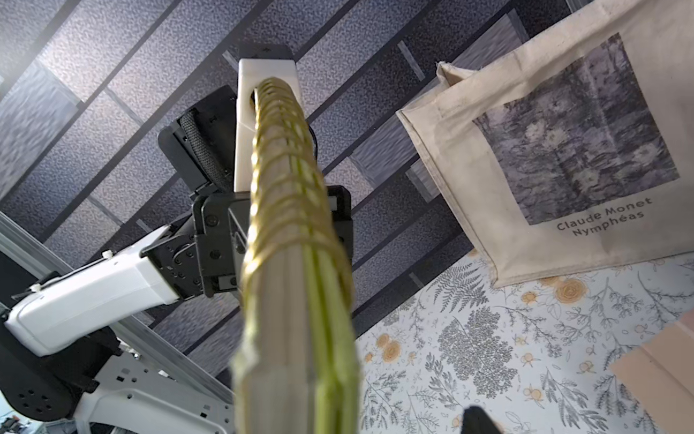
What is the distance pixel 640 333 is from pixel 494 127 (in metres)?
0.266

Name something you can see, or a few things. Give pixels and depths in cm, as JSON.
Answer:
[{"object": "cream tote bag", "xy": [621, 132], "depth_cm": 38.3}]

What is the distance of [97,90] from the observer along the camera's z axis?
60.7 centimetres

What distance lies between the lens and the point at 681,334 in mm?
344

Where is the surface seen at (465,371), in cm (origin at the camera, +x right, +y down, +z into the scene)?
(16.7, 20.2, 49.7)

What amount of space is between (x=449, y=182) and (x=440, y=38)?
0.793 feet

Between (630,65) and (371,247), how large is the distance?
49.1cm

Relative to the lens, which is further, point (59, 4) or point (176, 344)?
point (176, 344)

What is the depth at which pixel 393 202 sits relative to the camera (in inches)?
27.61

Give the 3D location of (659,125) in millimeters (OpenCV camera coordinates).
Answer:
(329, -89, 367)

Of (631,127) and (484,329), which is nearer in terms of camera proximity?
(631,127)

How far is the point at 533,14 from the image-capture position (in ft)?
1.943

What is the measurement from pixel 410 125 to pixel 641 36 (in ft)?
0.836

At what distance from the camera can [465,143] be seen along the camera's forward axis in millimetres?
469

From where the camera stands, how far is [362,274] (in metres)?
0.757

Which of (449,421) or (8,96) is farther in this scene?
(8,96)

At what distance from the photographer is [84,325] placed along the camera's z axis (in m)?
0.369

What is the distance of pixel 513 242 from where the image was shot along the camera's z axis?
0.524 meters
